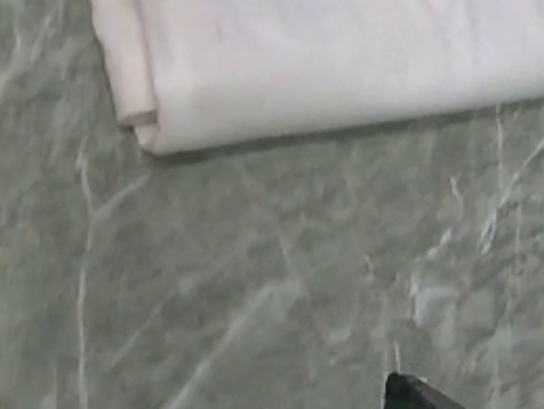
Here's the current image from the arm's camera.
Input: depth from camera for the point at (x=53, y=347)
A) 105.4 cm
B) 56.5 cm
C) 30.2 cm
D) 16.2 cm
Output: C
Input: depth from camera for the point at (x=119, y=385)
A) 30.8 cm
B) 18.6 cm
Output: A
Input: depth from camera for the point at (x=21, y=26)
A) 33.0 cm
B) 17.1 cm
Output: A
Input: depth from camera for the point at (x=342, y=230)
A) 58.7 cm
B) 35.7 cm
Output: B
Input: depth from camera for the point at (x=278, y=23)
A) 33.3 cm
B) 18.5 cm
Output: A
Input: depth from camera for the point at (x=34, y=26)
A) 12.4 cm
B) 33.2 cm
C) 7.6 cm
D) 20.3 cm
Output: B
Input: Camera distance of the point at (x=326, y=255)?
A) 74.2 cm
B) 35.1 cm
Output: B
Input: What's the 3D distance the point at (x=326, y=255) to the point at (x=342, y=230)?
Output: 1.4 cm.
